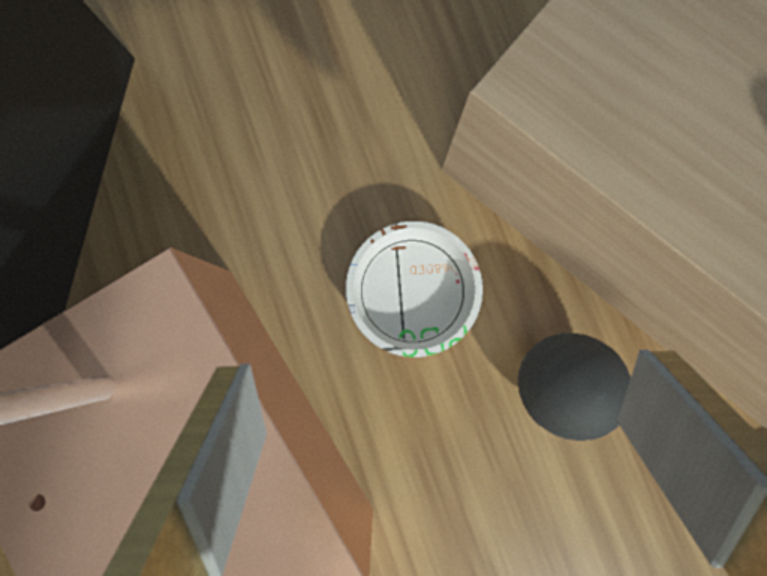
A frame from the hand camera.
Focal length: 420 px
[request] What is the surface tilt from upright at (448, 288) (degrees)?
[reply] 90
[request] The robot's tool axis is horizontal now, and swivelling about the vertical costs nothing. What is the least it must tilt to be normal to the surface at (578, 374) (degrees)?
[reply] 66
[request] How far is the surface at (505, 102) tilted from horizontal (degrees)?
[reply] 0
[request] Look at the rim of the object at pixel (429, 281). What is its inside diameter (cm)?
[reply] 5
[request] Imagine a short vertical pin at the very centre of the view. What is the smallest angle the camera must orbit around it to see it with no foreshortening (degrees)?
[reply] 84
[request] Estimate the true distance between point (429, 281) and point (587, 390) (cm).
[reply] 8
